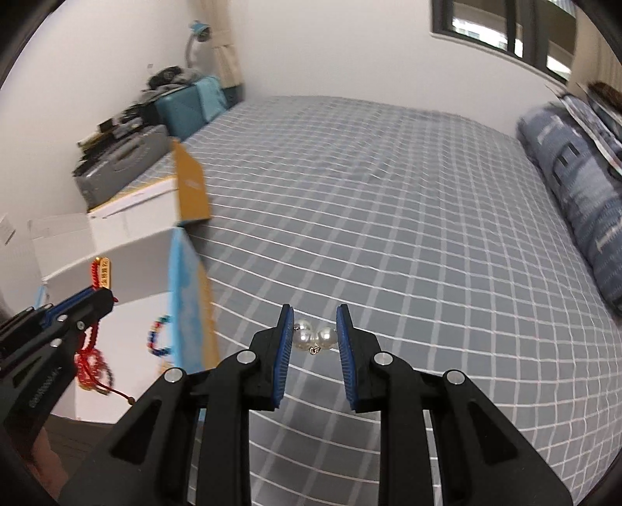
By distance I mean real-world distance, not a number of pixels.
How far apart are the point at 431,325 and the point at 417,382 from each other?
0.856ft

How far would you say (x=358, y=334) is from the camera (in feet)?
0.312

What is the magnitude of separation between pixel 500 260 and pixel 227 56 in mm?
1353

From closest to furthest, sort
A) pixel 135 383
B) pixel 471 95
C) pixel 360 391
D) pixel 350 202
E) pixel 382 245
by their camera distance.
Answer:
pixel 360 391, pixel 135 383, pixel 382 245, pixel 350 202, pixel 471 95

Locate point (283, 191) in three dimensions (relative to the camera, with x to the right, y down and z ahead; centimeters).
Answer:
(-7.8, -14.1, 53.1)

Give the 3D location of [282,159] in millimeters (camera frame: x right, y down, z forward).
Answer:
(-101, -272, 652)

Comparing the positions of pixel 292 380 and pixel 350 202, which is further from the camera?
pixel 350 202

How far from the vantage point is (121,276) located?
0.912ft

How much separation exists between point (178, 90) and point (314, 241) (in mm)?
1027

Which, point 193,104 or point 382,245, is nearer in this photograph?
point 382,245

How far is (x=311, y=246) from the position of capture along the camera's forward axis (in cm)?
40.2

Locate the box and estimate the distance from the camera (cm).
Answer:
[128,249], 25.5 cm

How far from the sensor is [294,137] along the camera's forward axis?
759 mm

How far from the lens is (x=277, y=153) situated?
2.234 feet

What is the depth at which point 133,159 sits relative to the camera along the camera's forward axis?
0.686 metres

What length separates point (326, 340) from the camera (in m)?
0.133

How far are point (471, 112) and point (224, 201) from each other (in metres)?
1.046

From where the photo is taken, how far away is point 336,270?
14.33 inches
